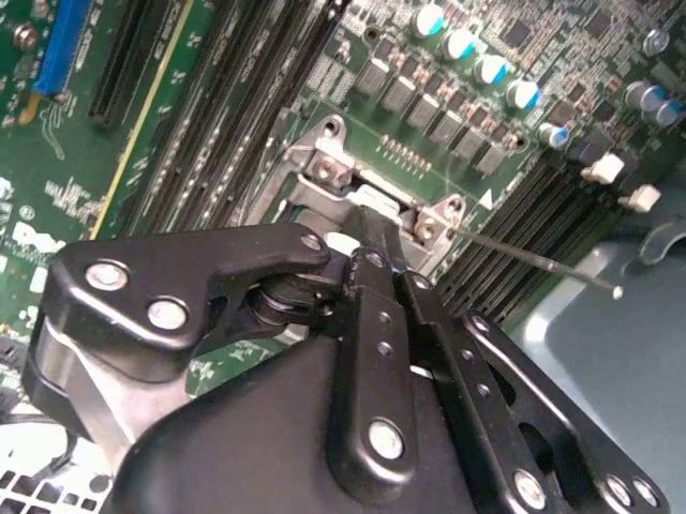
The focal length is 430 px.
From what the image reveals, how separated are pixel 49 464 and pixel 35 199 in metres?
0.169

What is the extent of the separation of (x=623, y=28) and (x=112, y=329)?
17.6 centimetres

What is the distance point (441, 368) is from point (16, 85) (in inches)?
5.62

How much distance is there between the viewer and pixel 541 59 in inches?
5.73

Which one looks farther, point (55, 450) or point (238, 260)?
point (55, 450)

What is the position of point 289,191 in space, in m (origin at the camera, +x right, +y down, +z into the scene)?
(-0.020, -0.024, 0.161)

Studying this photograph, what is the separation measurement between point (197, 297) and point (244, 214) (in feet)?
0.311

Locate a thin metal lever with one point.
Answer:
(536, 263)

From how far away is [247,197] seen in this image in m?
0.162

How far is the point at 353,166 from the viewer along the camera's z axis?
156mm

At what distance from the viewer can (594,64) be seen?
0.147 meters

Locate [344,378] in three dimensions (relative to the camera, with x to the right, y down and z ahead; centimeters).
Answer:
(0.1, 2.1, 7.3)

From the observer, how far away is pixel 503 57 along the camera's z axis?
0.145 meters

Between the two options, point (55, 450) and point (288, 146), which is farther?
point (55, 450)

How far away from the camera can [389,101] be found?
0.471ft

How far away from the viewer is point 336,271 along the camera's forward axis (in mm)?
117

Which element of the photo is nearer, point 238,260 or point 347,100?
point 238,260

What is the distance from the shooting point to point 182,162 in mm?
153
